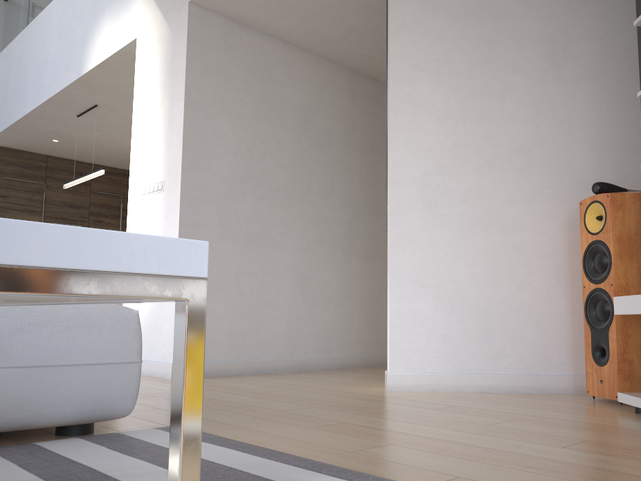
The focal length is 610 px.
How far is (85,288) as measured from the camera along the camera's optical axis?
466 millimetres

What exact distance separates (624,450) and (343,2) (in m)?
3.29

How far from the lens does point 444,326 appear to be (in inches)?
133

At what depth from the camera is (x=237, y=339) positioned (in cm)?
420

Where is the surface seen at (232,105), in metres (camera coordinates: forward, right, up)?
(4.34, -0.62, 0.95)

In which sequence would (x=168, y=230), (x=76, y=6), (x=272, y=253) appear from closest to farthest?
(x=168, y=230)
(x=272, y=253)
(x=76, y=6)

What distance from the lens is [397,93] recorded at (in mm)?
3549

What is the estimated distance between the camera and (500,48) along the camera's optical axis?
3559 mm

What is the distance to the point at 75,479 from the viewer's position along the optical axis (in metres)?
1.39

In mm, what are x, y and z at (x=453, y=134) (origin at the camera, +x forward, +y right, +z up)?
(3505, 759, 606)

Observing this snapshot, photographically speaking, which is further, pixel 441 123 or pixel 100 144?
pixel 100 144

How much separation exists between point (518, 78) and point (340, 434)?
2419 mm

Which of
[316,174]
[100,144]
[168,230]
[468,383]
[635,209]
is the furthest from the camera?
[100,144]

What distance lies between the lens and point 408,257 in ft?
11.2

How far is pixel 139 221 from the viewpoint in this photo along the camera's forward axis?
4.38m

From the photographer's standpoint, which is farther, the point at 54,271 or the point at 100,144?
the point at 100,144

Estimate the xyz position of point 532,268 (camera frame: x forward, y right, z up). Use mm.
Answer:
(3388, 1178, -154)

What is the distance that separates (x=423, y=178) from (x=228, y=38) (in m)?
1.86

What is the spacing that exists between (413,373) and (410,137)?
133 centimetres

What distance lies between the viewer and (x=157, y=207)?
4205 millimetres

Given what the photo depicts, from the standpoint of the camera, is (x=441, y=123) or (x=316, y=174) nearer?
(x=441, y=123)

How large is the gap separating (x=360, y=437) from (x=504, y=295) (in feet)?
5.47

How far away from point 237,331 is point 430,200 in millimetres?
1638
